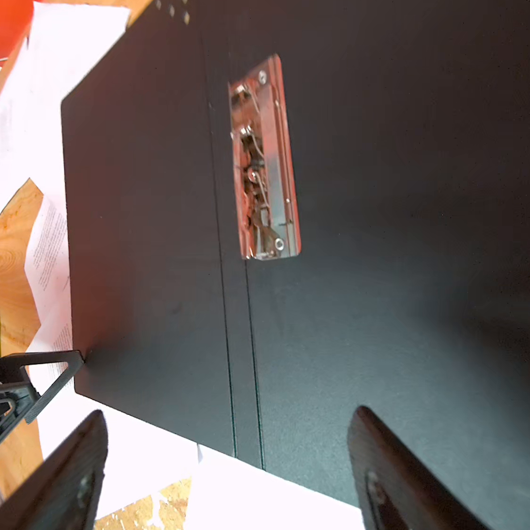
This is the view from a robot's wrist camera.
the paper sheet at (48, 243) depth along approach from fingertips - 30.3 cm.
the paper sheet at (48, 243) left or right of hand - Left.
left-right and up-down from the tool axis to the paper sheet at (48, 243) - Left by 22.9 cm, down by 9.5 cm.
